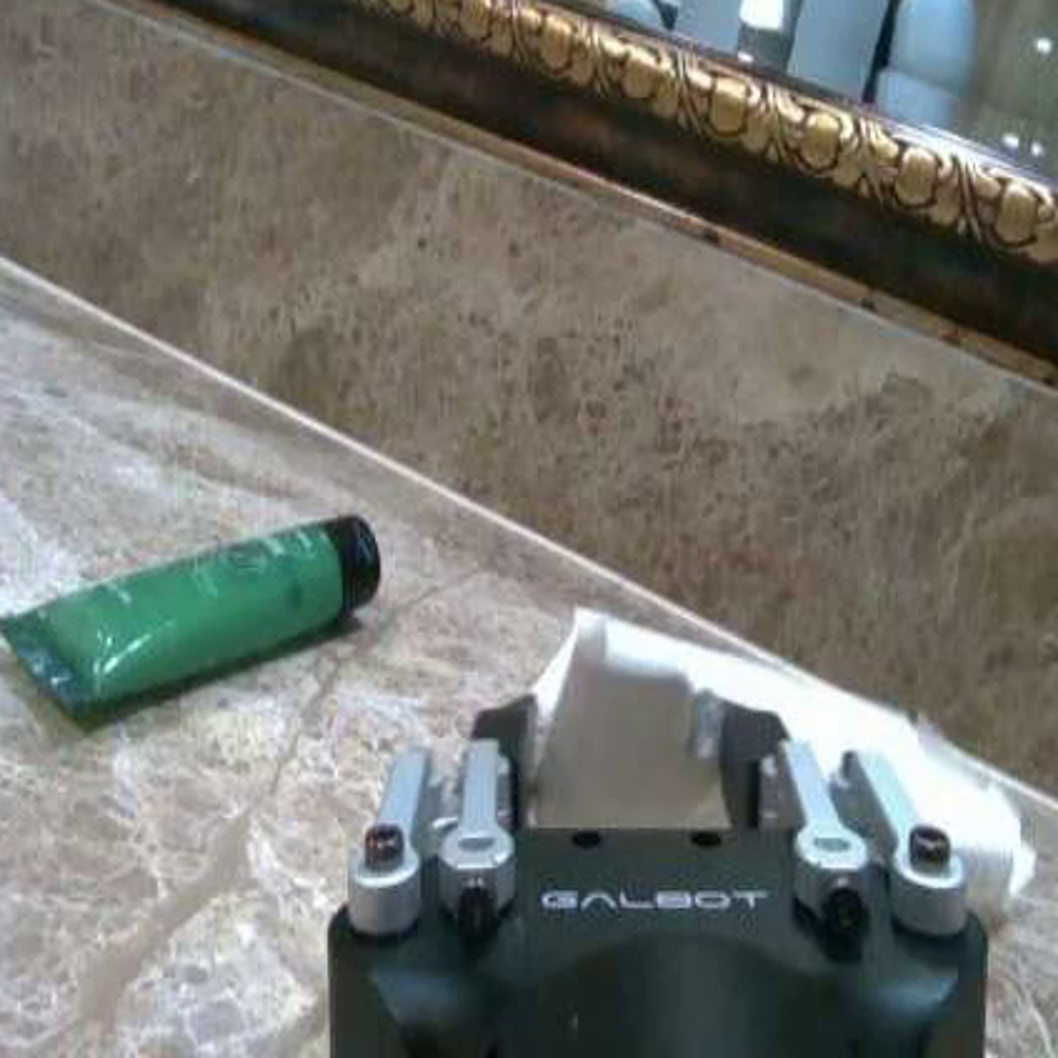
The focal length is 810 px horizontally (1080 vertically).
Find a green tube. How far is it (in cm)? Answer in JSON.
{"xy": [181, 611], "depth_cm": 22.3}
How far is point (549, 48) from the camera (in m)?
0.351
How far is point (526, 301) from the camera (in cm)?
38.0
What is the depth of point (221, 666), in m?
0.244
